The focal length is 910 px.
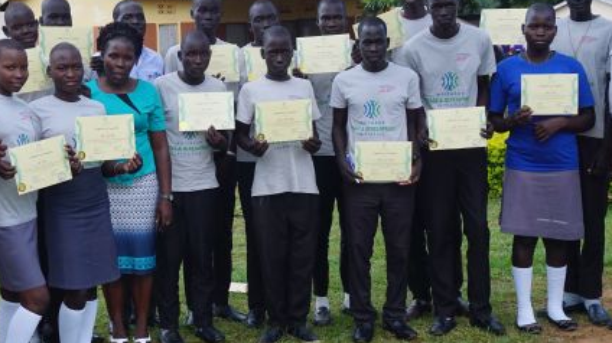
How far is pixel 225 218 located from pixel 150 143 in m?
0.97

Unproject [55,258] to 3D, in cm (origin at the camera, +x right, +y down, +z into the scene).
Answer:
(-137, 48, 487)

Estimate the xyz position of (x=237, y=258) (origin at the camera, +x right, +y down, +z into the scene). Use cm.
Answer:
(-64, 81, 843)

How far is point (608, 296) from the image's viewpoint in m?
6.94

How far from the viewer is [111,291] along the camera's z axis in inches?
209

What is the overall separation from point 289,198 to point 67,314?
1499 millimetres

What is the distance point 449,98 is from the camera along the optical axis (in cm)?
575

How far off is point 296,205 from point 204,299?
872 mm

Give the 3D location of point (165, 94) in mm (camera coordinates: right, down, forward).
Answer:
(-855, -470, 5454)

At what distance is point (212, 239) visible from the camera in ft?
18.6

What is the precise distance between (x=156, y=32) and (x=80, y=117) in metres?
16.5

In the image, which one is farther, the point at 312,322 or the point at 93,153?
the point at 312,322

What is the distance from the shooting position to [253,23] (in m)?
6.12

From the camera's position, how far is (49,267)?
16.1ft

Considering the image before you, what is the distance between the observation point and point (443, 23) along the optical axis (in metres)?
5.66

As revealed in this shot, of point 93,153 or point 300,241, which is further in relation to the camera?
point 300,241

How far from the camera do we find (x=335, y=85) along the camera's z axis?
556cm

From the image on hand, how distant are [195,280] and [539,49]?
8.45ft

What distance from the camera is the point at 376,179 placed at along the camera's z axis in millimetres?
5487

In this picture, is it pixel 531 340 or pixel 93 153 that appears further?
pixel 531 340

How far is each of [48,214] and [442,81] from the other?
2541 mm
